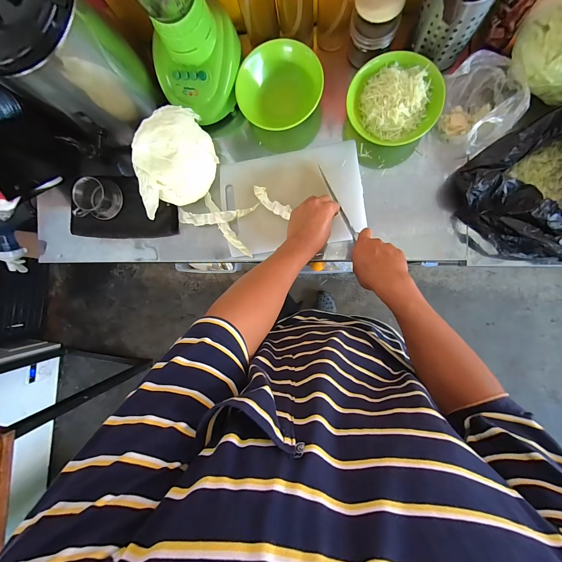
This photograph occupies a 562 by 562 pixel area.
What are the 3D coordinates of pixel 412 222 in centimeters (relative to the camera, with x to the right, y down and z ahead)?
(27.3, -12.2, 55.1)

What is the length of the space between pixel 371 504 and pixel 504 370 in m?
1.460

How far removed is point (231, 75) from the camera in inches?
21.09

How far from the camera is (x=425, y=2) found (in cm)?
44.5

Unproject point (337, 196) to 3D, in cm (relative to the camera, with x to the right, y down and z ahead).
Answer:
(11.8, -17.5, 55.1)

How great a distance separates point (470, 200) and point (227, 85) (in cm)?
53.3

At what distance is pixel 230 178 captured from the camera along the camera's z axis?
0.606 meters

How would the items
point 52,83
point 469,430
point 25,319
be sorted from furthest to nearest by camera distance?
point 25,319
point 52,83
point 469,430

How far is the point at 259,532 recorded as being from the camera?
0.152 meters

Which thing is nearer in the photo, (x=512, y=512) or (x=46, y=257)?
(x=512, y=512)

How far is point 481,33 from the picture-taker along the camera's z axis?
0.516 meters

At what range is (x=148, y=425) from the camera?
0.685 ft

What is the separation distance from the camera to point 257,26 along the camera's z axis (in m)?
0.515

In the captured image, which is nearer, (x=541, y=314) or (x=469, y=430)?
(x=469, y=430)

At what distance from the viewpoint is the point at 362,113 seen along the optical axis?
537 mm

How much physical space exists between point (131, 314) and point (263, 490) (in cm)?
152.9

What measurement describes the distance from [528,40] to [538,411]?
4.768ft

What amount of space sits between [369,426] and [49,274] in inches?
74.93

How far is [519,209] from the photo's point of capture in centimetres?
47.9

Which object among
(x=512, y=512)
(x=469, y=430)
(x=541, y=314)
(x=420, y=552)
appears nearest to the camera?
(x=420, y=552)

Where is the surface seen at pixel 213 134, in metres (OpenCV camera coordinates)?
(-0.160, -0.346, 0.629)

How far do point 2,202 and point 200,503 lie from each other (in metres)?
0.659

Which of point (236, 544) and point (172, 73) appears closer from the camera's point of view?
point (236, 544)
